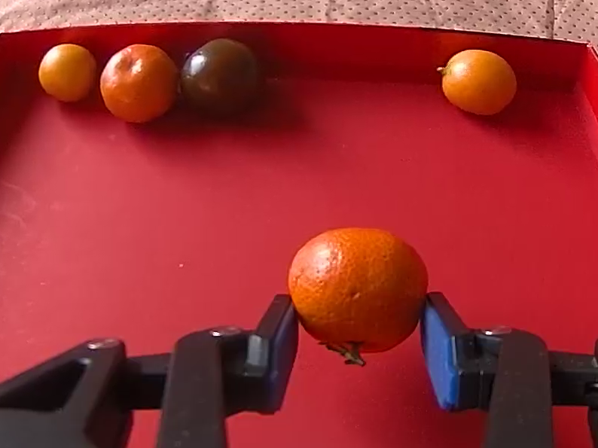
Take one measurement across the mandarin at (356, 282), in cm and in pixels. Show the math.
True size ≈ 3.6 cm
Edge pixels: (327, 230), (392, 348)
Size in pixels = √((392 - 327)² + (348 - 230)²) = 135 px
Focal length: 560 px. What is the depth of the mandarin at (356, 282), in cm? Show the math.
Depth = focal length × true size / size in pixels = 560 × 3.6 / 135 = 14.9 cm
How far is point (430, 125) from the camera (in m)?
0.271
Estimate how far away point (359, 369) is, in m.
0.188
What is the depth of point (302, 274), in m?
0.143
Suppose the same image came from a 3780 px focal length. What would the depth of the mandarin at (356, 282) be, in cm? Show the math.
Depth = focal length × true size / size in pixels = 3780 × 3.6 / 135 = 100.8 cm
